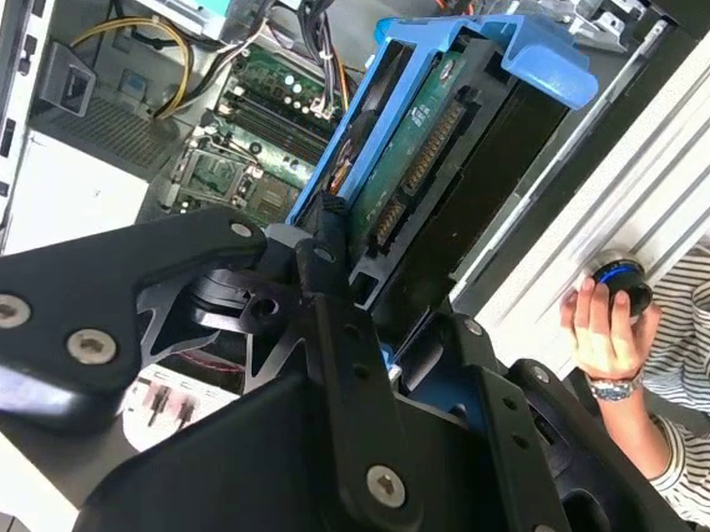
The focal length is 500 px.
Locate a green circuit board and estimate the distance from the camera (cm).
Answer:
[422,136], 12.3 cm

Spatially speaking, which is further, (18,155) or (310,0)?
(310,0)

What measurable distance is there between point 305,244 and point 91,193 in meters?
0.272

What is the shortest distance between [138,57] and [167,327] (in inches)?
16.18

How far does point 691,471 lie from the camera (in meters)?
0.727

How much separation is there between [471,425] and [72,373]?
0.224 feet

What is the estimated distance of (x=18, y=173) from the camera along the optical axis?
0.320 metres

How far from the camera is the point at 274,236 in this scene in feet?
0.408

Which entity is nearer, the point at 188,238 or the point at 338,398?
the point at 338,398

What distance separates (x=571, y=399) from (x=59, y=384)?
0.343ft

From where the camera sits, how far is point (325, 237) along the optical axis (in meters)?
0.132

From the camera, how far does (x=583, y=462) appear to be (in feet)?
0.327

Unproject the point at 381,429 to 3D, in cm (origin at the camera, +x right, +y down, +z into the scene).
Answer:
(0.4, 2.4, 7.2)

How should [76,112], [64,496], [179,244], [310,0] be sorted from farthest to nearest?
[310,0], [76,112], [179,244], [64,496]

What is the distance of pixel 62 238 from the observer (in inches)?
13.69

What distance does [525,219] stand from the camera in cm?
35.1

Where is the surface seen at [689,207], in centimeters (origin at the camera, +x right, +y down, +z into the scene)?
(36.6, -6.4, 54.9)

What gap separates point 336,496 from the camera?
6.0 centimetres
